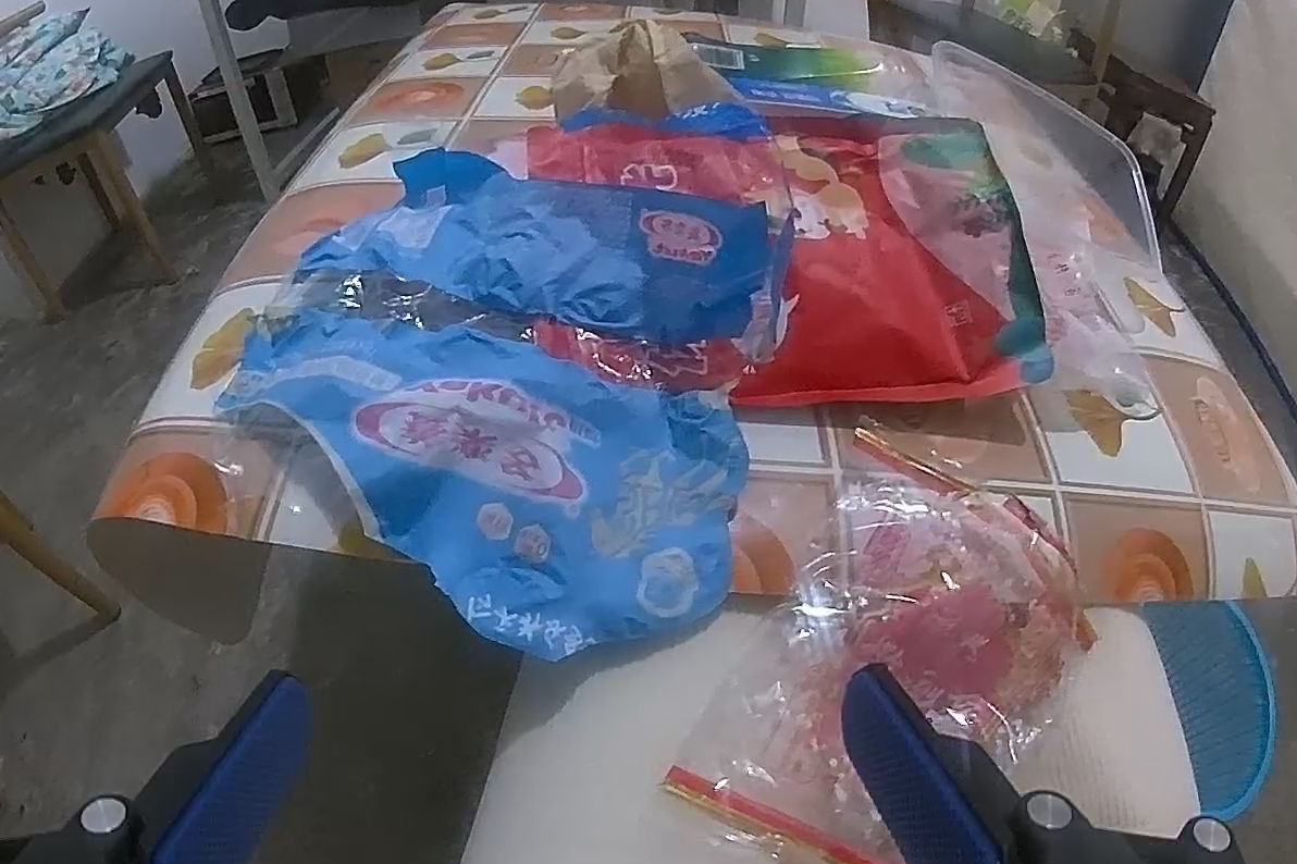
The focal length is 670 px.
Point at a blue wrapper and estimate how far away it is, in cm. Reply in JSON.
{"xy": [565, 504], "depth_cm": 22.3}
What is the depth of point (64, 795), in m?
0.615
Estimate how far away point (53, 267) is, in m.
1.193
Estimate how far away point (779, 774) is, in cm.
19.3
